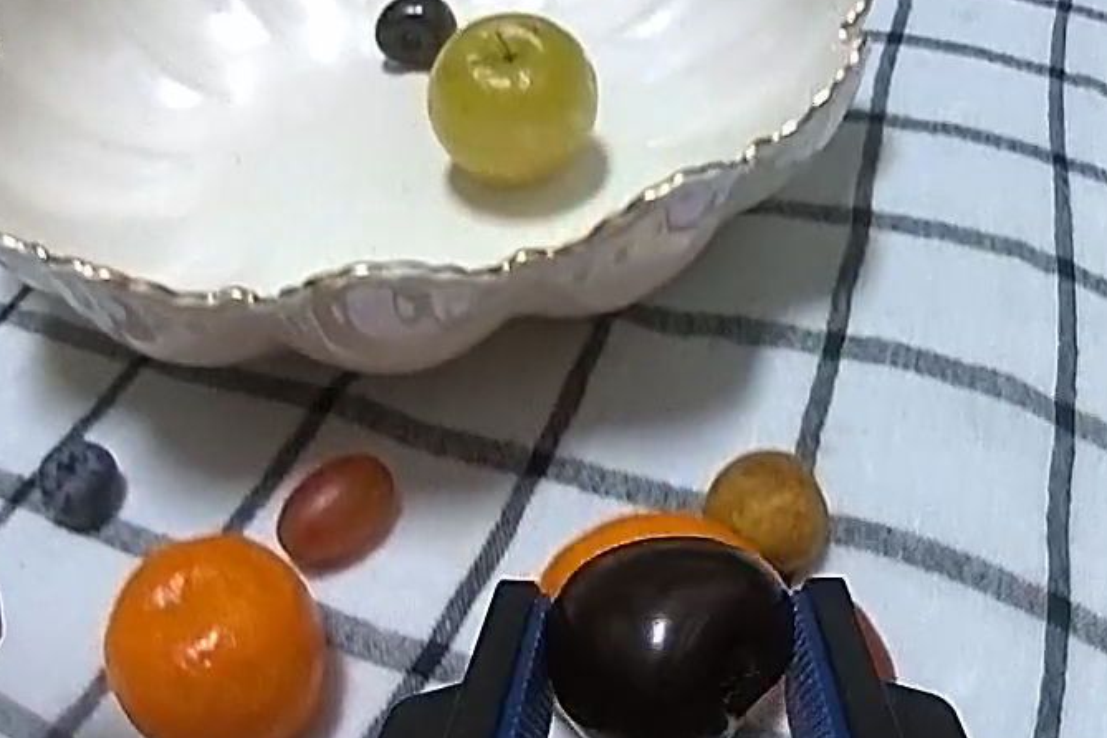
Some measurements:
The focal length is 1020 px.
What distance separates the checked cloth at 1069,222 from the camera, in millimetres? ~286 mm
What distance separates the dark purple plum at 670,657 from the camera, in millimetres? ~107 mm
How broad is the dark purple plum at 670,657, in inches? ~1.0 in
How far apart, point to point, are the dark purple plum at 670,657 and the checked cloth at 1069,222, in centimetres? ~22.5 cm
